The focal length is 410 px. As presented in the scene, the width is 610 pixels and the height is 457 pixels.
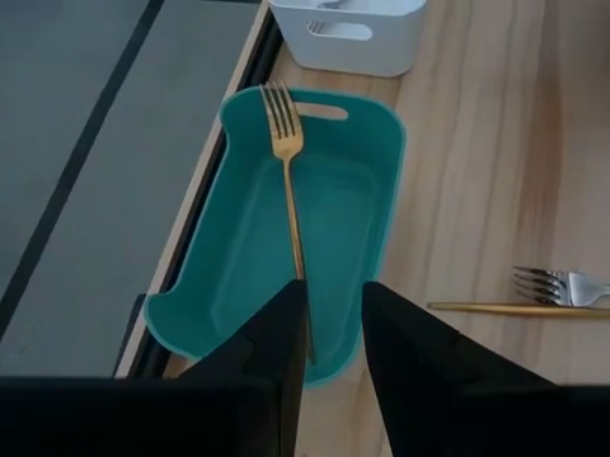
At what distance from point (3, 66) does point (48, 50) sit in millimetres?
217

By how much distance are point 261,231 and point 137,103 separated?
140.5cm

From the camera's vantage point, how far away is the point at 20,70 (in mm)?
1728

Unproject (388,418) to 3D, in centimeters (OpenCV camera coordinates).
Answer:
(1.7, 4.0, 8.6)

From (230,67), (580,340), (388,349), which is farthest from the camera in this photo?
(230,67)

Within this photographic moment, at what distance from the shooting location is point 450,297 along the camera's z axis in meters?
0.316

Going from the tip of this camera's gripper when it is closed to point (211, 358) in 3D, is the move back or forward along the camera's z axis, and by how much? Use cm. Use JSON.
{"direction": "back", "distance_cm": 4.5}

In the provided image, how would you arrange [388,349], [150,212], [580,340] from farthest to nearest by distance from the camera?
[150,212] → [580,340] → [388,349]

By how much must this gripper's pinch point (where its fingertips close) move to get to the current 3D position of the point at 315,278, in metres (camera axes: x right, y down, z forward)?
(-0.001, 0.021, 0.227)

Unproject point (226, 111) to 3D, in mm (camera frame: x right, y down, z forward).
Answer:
(-62, -93, 324)

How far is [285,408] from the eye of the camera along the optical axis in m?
0.063

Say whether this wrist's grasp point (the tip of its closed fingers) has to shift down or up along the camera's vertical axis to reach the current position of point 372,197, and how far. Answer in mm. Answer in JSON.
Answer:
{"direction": "up", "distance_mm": 47}

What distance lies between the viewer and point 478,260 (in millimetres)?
321

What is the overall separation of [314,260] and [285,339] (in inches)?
10.64

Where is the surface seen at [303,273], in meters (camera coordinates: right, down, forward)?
(-0.002, 0.036, 0.328)

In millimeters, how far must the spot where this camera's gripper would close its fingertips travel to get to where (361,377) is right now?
221

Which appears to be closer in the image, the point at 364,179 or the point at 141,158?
the point at 364,179

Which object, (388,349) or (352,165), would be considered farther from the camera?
(352,165)

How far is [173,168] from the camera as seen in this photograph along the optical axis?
4.626 ft

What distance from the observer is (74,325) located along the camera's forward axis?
1268 mm

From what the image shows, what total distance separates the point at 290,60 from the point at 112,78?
147.5 cm

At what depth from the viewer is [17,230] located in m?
1.436

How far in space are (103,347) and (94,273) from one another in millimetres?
243

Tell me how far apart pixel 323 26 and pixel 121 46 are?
1.620 metres

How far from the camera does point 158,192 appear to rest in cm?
138.7

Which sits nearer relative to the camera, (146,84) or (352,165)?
(352,165)

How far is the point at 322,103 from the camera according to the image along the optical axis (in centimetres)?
31.0
